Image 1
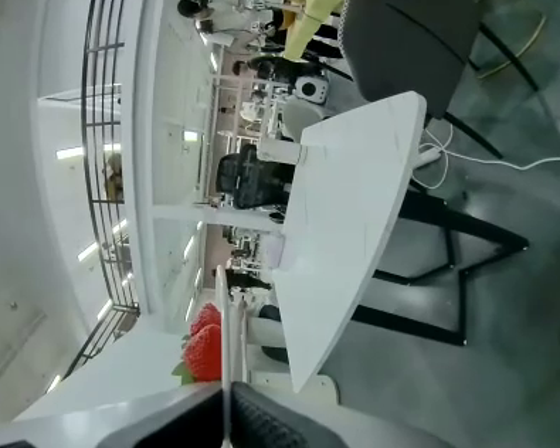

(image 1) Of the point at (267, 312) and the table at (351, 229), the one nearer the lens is the table at (351, 229).
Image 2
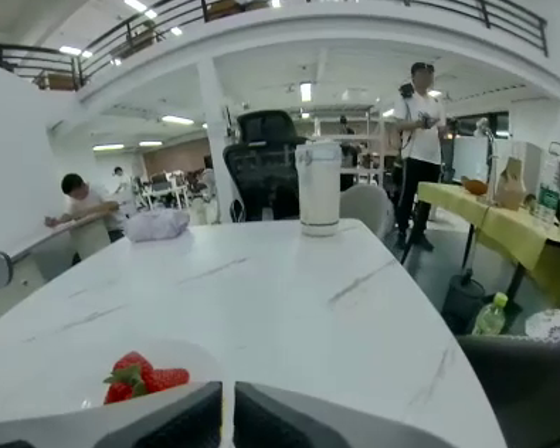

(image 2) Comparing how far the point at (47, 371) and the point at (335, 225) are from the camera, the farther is the point at (335, 225).
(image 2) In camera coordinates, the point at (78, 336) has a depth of 0.17 meters.
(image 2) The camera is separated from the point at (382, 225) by 0.87 meters.
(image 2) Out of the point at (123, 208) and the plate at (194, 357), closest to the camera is the plate at (194, 357).
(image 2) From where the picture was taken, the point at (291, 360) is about 0.16 meters away.
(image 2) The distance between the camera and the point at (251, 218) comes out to 1.38 meters.
